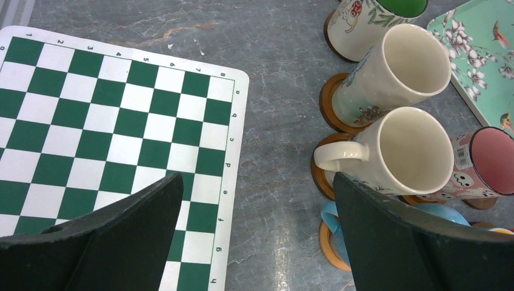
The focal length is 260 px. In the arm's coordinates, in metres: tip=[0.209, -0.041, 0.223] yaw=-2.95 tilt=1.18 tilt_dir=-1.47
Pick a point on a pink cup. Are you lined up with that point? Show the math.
Pink cup: pixel (482, 175)
Spot straight below the gripper: (224, 205)
Error right in the picture ≈ 0.303 m
Error up in the picture ≈ 0.030 m
Picture right, in the arm's axes = (cos(yaw), sin(yaw)) = (cos(-2.95), sin(-2.95)) = (-0.982, -0.190)
Picture up, in the arm's axes = (-sin(yaw), cos(yaw)) = (0.190, -0.982)
Move = error right * picture right + error up * picture up = 0.303 * (-0.982, -0.190) + 0.030 * (0.190, -0.982) = (-0.292, -0.087) m
Goal = tip + move = (0.209, -0.041) + (-0.292, -0.087) = (-0.083, -0.128) m
Length of the move = sqrt((-0.292)^2 + (-0.087)^2) = 0.305 m
Lined up (within 0.02 m)? 0.305 >= 0.02, so no
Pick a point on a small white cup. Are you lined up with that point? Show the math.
Small white cup: pixel (397, 157)
Spot straight below the gripper: (224, 205)
Error right in the picture ≈ 0.206 m
Error up in the picture ≈ 0.054 m
Picture right, in the arm's axes = (cos(yaw), sin(yaw)) = (cos(-2.95), sin(-2.95)) = (-0.982, -0.190)
Picture up, in the arm's axes = (-sin(yaw), cos(yaw)) = (0.190, -0.982)
Move = error right * picture right + error up * picture up = 0.206 * (-0.982, -0.190) + 0.054 * (0.190, -0.982) = (-0.192, -0.092) m
Goal = tip + move = (0.209, -0.041) + (-0.192, -0.092) = (0.017, -0.133) m
Length of the move = sqrt((-0.192)^2 + (-0.092)^2) = 0.213 m
Lined up (within 0.02 m)? 0.213 >= 0.02, so no
